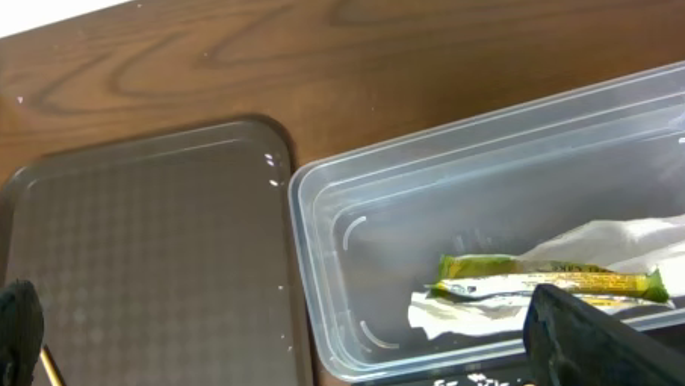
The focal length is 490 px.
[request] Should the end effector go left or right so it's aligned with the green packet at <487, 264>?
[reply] Right.
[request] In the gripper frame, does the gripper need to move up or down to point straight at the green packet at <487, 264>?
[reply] Down.
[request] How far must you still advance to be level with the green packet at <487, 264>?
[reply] About 202mm.
